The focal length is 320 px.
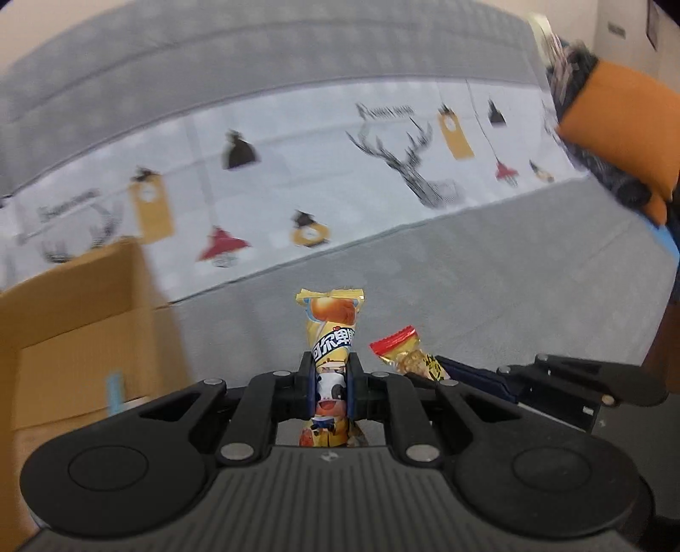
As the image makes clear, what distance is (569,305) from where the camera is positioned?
1.294ft

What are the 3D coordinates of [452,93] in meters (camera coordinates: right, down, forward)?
(0.277, -0.440, 0.597)

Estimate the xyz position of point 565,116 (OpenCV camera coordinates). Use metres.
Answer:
(0.757, -0.542, 0.707)

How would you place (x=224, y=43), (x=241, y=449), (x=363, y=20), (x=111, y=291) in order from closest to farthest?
(x=241, y=449) < (x=111, y=291) < (x=224, y=43) < (x=363, y=20)

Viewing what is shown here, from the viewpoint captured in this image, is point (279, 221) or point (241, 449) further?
point (279, 221)

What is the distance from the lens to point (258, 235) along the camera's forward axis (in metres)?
0.487

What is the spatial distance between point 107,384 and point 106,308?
104mm

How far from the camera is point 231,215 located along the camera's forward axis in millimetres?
491

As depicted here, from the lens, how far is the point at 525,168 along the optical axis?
646 millimetres

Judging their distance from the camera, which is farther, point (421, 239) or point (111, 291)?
point (421, 239)

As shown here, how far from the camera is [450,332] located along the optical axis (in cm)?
37.5

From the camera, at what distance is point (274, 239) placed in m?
0.486

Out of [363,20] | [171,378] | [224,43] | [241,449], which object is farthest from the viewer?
[363,20]

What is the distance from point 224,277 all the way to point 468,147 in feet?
1.891

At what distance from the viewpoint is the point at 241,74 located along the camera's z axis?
44.2 centimetres

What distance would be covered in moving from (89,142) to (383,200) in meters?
0.534

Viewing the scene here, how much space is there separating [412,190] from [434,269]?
189mm

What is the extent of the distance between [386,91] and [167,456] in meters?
0.668

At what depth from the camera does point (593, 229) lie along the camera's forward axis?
20.76 inches

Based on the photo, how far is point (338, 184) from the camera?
21.15 inches

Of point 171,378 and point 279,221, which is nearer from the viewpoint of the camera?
point 171,378

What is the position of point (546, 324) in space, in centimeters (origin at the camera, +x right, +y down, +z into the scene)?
(30.5, 5.7, 37.3)

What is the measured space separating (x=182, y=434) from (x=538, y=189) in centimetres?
80.8
